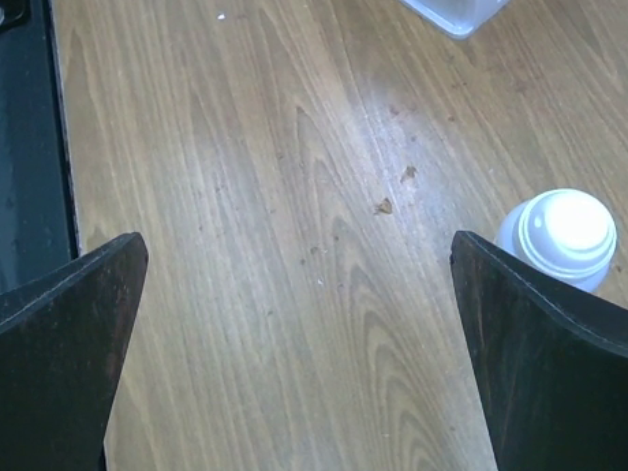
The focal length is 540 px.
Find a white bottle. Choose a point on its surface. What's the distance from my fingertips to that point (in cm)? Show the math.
Where the fingertips would meet: at (295, 246), depth: about 14.9 cm
White bottle: at (561, 232), depth: about 18.4 cm
Ahead = object depth - fingertip depth = 18.4 - 14.9 = 3.5 cm
Right of the fingertips: about 9.0 cm
Down from the fingertips: about 0.0 cm
Total distance = sqrt(ahead^2 + right^2 + down^2) = sqrt(3.5^2 + 9.0^2 + 0.0^2) = 9.7 cm
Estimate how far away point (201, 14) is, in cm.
44.7
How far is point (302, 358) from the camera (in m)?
0.33
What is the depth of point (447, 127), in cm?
37.0
